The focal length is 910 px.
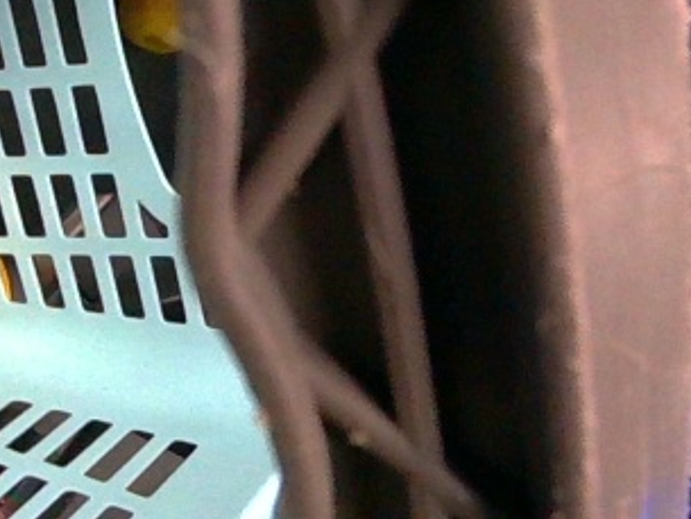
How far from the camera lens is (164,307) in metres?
0.292

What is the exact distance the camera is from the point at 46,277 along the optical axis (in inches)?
12.57

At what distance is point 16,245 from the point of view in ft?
0.978

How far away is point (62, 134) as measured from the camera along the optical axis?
0.923ft

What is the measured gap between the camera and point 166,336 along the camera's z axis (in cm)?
29.1

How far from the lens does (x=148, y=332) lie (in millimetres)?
294

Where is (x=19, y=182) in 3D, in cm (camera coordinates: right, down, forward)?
(-10.4, -2.5, 29.0)

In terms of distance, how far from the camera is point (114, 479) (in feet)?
0.849

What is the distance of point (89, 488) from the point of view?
0.257 meters

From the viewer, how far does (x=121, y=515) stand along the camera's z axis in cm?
24.6
